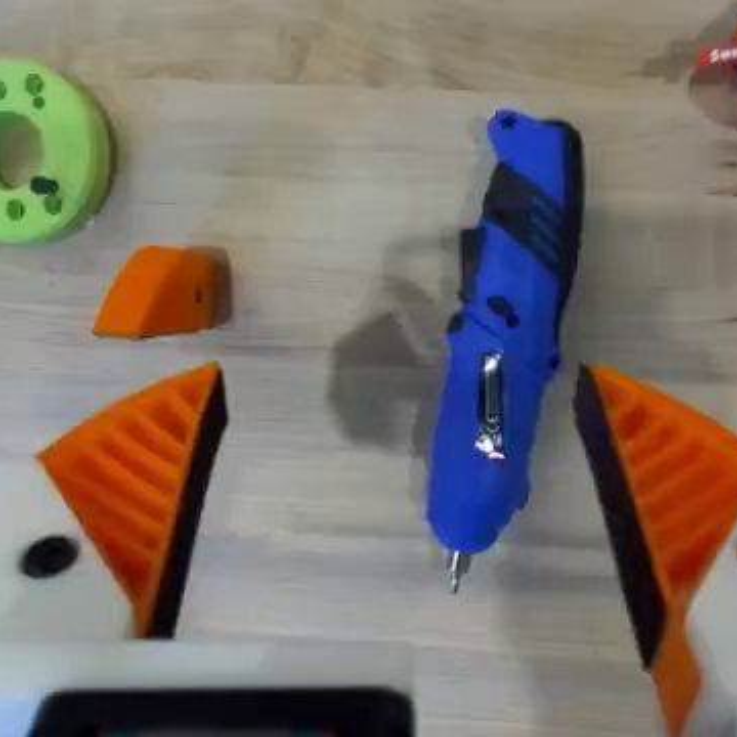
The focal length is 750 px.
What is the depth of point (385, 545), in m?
0.39
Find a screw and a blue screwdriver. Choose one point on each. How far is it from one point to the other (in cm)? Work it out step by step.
Screw: at (44, 189), depth ≈ 35.6 cm
Blue screwdriver: at (502, 349), depth ≈ 33.5 cm
Difference across the image ≈ 22.8 cm
Depth difference = 35.6 - 33.5 = 2.1 cm
Distance = √(difference across the image² + depth difference²) = √(22.8² + 2.1²) = 22.9 cm
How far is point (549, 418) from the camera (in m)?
0.38
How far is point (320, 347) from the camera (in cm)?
38.2
